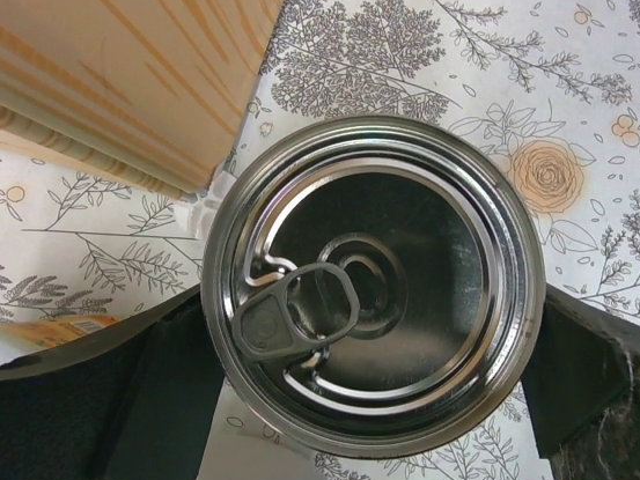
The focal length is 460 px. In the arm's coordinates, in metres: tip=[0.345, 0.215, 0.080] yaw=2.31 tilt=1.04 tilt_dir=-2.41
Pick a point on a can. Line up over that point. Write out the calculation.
Can: pixel (382, 356)
Going straight down, the gripper lands at: (372, 280)
Gap right in the picture ~ 0.002 m
Gap up in the picture ~ -0.020 m
Picture right, in the arm's axes = (cos(yaw), sin(yaw)) = (cos(2.31), sin(2.31)) = (-0.674, 0.739)
Picture up, in the arm's axes = (-sin(yaw), cos(yaw)) = (-0.739, -0.674)
Move = gap right * picture right + gap up * picture up = 0.002 * (-0.674, 0.739) + (-0.020) * (-0.739, -0.674) = (0.013, 0.015) m
New position = tip + move = (0.345, 0.215) + (0.013, 0.015) = (0.358, 0.230) m
Length of the move = sqrt(0.013**2 + 0.015**2) = 0.01985 m
Lined up already (within 0.02 m)? 0.01985 < 0.02, so yes
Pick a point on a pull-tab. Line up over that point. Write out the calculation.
Pull-tab: pixel (304, 311)
Going straight down, the gripper lands at: (372, 280)
Gap right in the picture ~ -0.017 m
Gap up in the picture ~ -0.009 m
Picture right, in the arm's axes = (cos(yaw), sin(yaw)) = (cos(2.31), sin(2.31)) = (-0.674, 0.739)
Picture up, in the arm's axes = (-sin(yaw), cos(yaw)) = (-0.739, -0.674)
Move = gap right * picture right + gap up * picture up = -0.017 * (-0.674, 0.739) + (-0.009) * (-0.739, -0.674) = (0.018, -0.006) m
New position = tip + move = (0.345, 0.215) + (0.018, -0.006) = (0.363, 0.209) m
Length of the move = sqrt(0.018**2 + (-0.006)**2) = 0.019 m
Lined up already (within 0.02 m)? 0.019 < 0.02, so yes
